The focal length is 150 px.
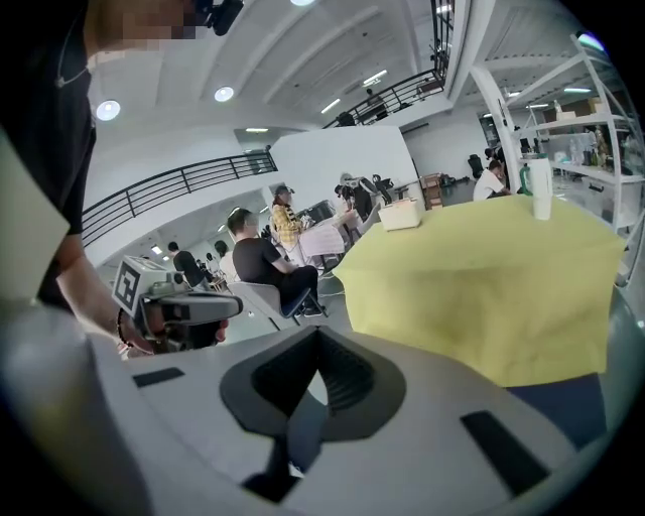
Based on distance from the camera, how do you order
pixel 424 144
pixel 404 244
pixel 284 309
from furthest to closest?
pixel 424 144
pixel 284 309
pixel 404 244

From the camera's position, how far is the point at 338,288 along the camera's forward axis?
195.4 cm

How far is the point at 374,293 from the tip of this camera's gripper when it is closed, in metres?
0.559

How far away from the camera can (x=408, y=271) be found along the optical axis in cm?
45.5

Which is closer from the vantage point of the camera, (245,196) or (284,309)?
(284,309)

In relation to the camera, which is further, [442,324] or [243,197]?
[243,197]

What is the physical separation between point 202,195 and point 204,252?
5070 millimetres

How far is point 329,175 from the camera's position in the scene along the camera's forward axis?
4.208 metres

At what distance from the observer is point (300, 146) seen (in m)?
4.197

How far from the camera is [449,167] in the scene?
13.376ft

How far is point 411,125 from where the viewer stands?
3762 mm

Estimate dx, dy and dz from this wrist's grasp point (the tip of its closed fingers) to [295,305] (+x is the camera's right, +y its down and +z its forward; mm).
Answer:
(-180, 383, 1052)

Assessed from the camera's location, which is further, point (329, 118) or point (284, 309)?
point (329, 118)

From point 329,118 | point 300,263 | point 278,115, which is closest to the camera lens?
point 300,263

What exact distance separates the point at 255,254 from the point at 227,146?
526.6cm

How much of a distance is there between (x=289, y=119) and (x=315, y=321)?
845.1 cm

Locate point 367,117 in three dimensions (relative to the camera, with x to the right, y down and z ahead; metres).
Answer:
(1.683, -4.680, 4.156)

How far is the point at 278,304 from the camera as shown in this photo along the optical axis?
100.5 centimetres

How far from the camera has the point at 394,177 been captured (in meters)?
3.269

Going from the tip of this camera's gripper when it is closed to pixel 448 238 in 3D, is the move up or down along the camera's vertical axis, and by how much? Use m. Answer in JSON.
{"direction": "up", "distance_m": 0.104}

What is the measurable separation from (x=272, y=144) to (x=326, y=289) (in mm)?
7453

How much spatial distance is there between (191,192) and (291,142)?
3347mm

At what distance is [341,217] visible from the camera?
200.8 centimetres

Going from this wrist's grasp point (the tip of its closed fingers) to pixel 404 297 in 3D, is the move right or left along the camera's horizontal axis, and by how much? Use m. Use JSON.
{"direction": "right", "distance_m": 0.321}

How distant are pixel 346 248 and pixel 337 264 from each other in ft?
2.483

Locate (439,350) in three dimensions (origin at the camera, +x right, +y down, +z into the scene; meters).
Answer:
(0.472, 0.388, 0.437)

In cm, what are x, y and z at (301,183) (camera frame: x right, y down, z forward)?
(-59.5, -230.1, 492.9)
